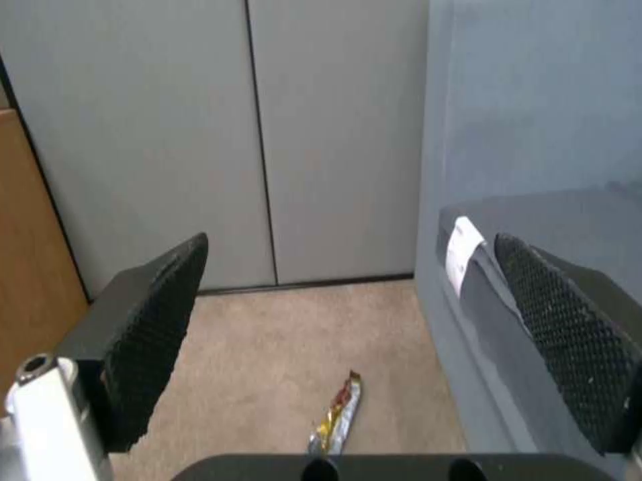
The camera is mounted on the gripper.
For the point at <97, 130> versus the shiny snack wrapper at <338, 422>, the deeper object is the point at <97, 130>.
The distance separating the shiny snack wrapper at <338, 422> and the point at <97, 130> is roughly 0.75 m.
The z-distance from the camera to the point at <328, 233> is 0.92 m.
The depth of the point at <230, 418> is 0.67 m.
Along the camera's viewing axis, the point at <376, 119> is 0.79 m out.
